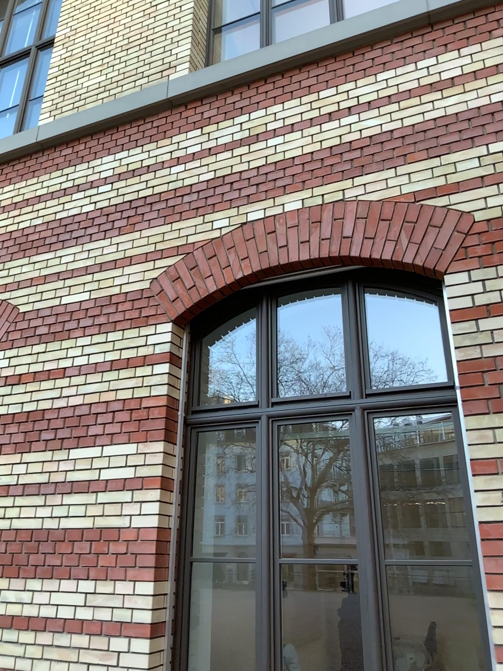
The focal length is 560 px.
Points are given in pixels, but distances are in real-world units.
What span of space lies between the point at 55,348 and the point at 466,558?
2.93 metres

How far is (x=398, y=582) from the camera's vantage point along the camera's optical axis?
2.83 metres

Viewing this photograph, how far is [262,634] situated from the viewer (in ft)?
9.83

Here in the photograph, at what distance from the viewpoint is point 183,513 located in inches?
133

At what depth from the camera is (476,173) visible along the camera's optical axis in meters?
3.14

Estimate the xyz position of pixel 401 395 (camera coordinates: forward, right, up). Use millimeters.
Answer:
(3117, 843, -377)

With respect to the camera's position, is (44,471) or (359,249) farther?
(44,471)

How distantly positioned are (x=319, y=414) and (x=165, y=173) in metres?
2.17

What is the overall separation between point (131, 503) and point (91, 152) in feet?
9.45

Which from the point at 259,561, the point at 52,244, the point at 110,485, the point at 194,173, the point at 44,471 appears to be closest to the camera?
the point at 259,561

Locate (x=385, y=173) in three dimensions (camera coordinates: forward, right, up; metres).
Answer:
(3.39, 0.82, 0.95)

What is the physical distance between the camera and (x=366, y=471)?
121 inches

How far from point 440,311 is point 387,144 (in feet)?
3.87

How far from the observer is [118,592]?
3.12 metres

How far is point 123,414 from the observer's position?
3545mm

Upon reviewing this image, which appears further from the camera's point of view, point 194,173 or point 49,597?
point 194,173

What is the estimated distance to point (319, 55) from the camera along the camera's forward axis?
155 inches

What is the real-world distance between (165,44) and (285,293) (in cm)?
252

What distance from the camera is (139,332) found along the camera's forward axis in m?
3.71

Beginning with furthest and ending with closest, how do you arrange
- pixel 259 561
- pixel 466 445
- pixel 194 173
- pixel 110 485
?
pixel 194 173, pixel 110 485, pixel 259 561, pixel 466 445

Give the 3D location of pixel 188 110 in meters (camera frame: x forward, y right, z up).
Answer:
(4.32, -0.48, 1.69)

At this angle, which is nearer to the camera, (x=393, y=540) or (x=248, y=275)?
(x=393, y=540)

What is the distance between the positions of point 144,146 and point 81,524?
2.81 metres
